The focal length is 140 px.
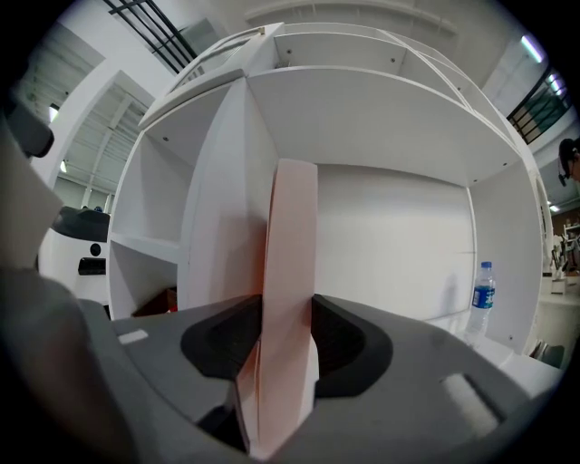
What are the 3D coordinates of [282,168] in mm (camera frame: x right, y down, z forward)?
(-6, -53, 111)

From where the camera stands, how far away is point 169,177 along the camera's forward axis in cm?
27.6

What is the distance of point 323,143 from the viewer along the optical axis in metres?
0.27

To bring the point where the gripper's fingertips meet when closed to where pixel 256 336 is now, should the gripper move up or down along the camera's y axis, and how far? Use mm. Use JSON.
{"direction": "down", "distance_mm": 26}

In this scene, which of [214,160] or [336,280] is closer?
[214,160]

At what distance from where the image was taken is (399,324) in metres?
0.04

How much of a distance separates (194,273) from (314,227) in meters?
0.11

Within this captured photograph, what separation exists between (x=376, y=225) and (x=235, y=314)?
37.8cm

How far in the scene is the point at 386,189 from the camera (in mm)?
337

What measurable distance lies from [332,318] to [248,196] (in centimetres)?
17.8

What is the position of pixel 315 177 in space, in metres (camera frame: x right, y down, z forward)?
(0.023, -0.046, 0.113)

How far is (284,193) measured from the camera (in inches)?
4.25

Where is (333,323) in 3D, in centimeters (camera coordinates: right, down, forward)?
(2.5, 5.2, 6.6)

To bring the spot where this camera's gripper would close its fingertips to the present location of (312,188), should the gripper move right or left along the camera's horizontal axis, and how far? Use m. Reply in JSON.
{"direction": "right", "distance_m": 0.026}

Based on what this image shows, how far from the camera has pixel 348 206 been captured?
0.35m

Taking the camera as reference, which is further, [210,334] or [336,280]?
[336,280]

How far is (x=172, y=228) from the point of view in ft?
1.00

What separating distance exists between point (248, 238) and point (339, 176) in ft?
1.03

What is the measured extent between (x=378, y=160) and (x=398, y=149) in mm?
60

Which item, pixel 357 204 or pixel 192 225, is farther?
pixel 357 204

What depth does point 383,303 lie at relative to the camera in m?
0.29

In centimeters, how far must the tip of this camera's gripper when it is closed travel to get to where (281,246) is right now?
4.1

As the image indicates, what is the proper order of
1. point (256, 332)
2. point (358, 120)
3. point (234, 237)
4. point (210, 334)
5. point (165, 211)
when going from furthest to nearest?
point (165, 211), point (358, 120), point (234, 237), point (256, 332), point (210, 334)

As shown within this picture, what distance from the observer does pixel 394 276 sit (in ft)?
0.99

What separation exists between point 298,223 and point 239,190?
0.10m

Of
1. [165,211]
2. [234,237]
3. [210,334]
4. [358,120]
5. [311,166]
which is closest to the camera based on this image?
[210,334]

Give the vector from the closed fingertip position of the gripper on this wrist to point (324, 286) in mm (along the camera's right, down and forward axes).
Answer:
(98, 94, 225)
